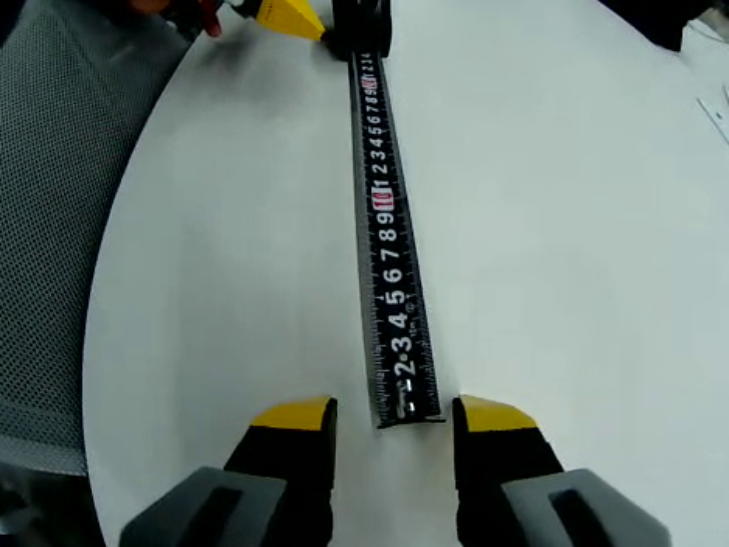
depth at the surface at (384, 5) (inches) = 7.0
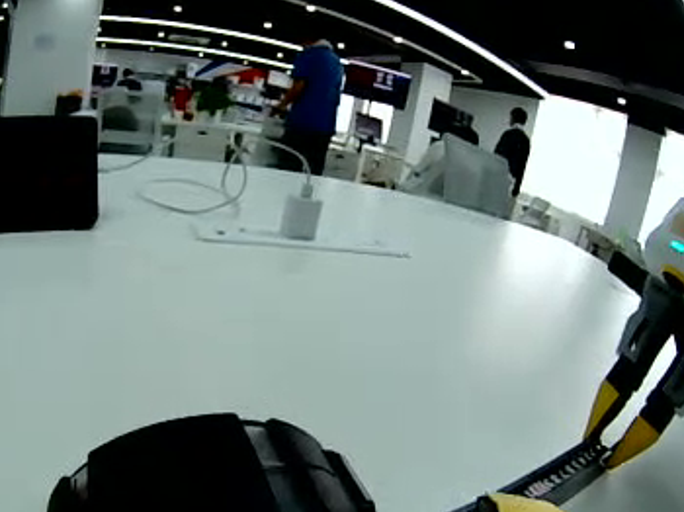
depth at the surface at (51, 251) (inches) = 12.1
